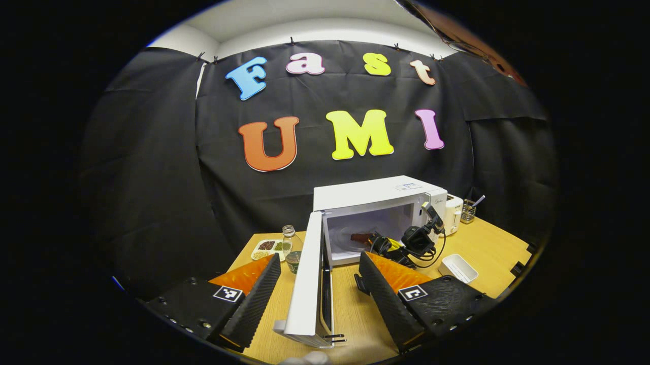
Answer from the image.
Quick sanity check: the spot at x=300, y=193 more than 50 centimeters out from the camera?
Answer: yes
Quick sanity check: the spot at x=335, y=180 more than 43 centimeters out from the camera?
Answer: yes
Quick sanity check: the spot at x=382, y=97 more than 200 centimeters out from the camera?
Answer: no
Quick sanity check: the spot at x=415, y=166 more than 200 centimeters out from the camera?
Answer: no
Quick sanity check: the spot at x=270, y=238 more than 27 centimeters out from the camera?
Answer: yes
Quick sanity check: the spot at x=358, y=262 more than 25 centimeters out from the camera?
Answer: yes
